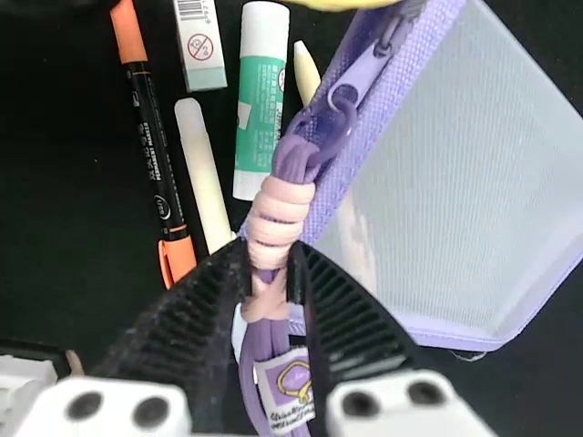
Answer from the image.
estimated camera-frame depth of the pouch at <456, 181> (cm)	24.1
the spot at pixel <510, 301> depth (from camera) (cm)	26.6
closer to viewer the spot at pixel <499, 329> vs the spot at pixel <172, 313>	spot at pixel <172, 313>
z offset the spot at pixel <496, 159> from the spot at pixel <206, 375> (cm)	15.7
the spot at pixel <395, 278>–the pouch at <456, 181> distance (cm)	6.7
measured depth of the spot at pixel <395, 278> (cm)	24.0
